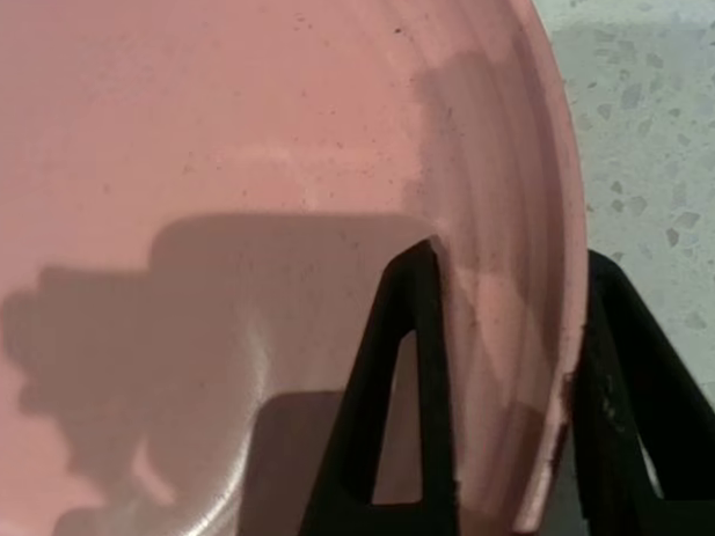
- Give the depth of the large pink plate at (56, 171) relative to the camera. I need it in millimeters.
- Roughly 157 millimeters.
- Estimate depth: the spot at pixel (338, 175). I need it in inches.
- Roughly 5.7 inches.
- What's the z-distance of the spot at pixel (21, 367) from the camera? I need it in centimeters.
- Roughly 15.1 centimeters.
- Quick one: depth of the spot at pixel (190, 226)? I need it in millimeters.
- Roughly 150 millimeters.
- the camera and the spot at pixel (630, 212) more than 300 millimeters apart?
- No.
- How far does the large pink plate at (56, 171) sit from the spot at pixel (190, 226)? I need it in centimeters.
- Roughly 3.0 centimeters.
